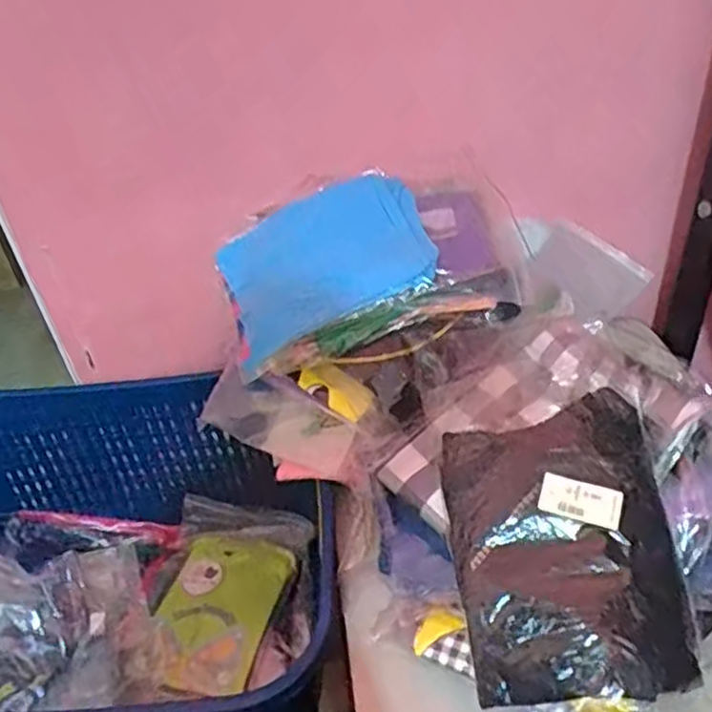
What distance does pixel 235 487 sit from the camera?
1012 mm

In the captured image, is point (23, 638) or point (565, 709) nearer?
point (565, 709)

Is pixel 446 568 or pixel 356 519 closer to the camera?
pixel 446 568

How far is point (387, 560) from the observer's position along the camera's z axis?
0.628 meters

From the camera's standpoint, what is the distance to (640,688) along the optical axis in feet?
1.619

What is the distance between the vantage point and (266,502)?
1.022m

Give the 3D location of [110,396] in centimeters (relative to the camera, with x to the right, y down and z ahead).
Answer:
(-32.0, 5.3, 90.1)

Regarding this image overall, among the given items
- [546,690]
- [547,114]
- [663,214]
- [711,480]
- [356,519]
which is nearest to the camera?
[546,690]

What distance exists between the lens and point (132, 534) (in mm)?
1001

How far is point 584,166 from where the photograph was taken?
90.7cm

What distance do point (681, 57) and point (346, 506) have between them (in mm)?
669

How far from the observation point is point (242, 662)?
862 millimetres

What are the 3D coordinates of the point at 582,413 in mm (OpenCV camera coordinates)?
(190, 48, 581)

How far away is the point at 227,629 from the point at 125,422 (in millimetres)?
302

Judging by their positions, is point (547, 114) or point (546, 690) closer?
point (546, 690)

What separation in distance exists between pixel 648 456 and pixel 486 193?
0.314m

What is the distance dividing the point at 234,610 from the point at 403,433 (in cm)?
42.7

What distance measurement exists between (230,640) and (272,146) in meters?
0.600

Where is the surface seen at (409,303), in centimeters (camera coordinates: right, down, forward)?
(5.2, -5.1, 66.2)

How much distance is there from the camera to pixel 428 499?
1.975 feet

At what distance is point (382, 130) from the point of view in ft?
2.396

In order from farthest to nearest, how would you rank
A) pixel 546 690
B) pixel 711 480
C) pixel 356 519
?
1. pixel 356 519
2. pixel 711 480
3. pixel 546 690

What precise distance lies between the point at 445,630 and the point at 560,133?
0.614 metres
